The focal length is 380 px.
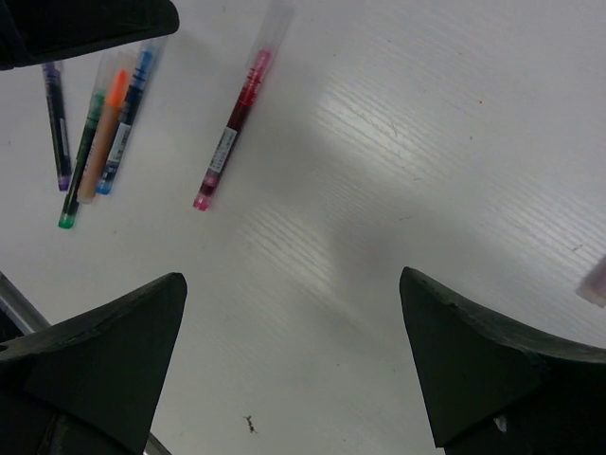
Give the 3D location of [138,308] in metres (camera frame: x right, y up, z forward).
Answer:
(-0.048, -0.023, 0.108)

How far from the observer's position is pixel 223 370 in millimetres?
264

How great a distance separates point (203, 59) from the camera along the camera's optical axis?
252 millimetres

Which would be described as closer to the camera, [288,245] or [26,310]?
[288,245]

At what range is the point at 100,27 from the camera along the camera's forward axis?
6.12 inches

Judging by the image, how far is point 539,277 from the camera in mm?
190

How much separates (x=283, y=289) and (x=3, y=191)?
0.283 meters

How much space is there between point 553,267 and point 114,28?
235mm

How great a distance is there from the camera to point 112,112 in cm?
27.5

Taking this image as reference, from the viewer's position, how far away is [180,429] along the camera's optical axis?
281 millimetres

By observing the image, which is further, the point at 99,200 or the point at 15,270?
the point at 15,270

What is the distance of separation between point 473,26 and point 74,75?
0.289 metres

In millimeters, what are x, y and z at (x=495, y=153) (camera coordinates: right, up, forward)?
(99, 40, 194)

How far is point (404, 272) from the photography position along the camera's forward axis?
14.8cm

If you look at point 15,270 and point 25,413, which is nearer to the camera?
point 25,413

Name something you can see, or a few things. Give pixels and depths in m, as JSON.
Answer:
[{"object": "whole red pen", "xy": [230, 128], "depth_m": 0.245}]

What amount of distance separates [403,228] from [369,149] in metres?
0.050

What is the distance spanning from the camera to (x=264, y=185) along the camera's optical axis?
0.242 metres
